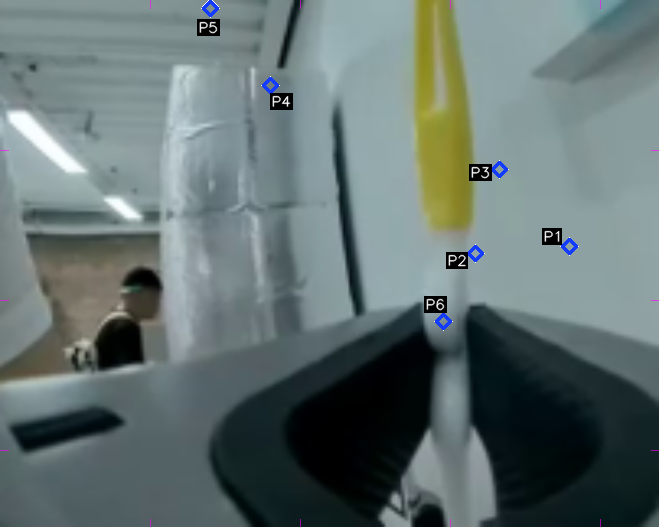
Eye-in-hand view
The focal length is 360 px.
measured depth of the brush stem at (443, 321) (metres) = 0.105
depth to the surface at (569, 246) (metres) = 0.270
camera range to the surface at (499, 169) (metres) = 0.338
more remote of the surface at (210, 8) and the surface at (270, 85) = surface at (210, 8)
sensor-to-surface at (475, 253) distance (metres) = 0.404
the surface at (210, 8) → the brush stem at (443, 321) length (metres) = 2.209
